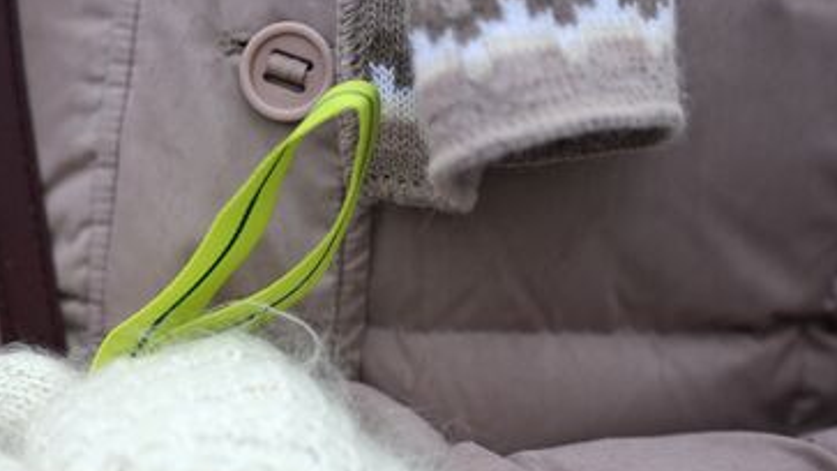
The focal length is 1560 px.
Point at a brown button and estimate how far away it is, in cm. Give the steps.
Position in the image: (287, 70)
Endpoints: (266, 116), (305, 26)
Apparent span = √((305 − 266)² + (116 − 26)²) = 98 px
Real span ≈ 2.9 cm
Depth = focal length × real span ÷ apparent span = 1560 × 2.9 ÷ 98 = 46.2 cm
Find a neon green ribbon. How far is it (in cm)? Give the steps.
Position in the image: (245, 236)
Endpoints: (97, 368), (376, 91)
Apparent span = √((376 − 97)² + (368 − 91)²) = 393 px
Real span ≈ 11.6 cm
Depth = focal length × real span ÷ apparent span = 1560 × 11.6 ÷ 393 = 46.0 cm
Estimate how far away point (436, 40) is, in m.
0.426
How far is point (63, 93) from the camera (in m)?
0.494
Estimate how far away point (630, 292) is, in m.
0.473
